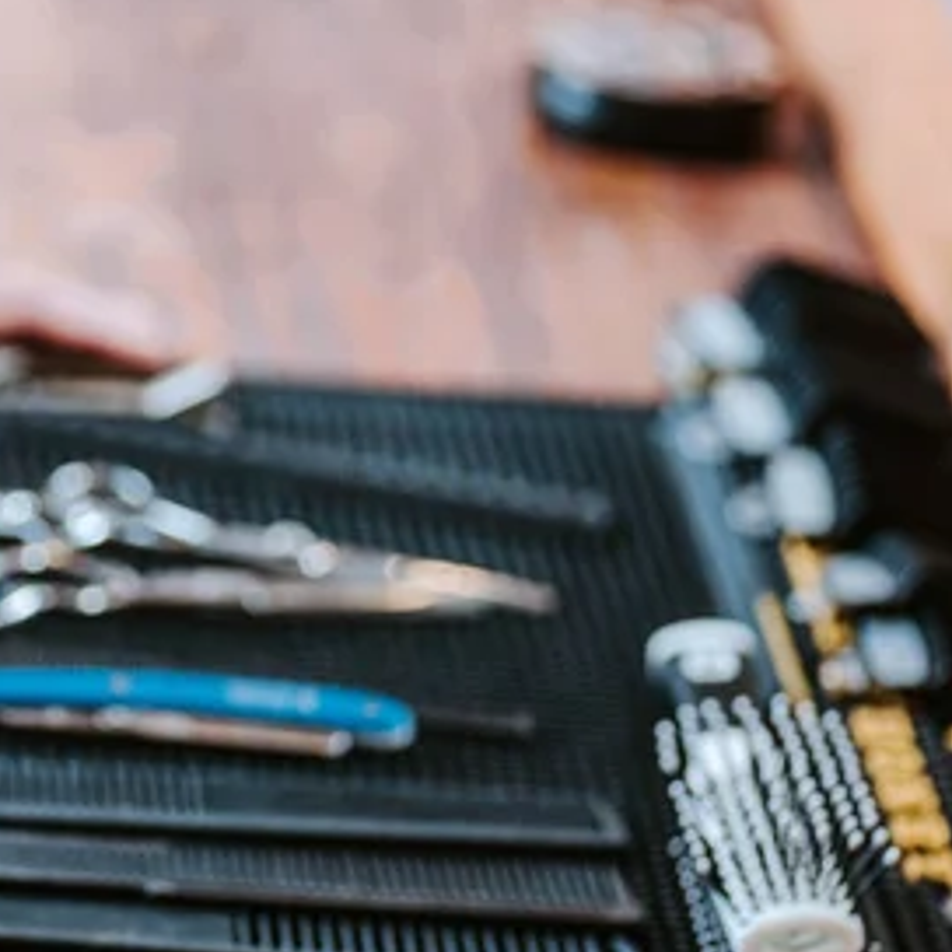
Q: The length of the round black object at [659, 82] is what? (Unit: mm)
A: 78 millimeters
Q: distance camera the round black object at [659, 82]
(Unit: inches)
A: 59.4 inches
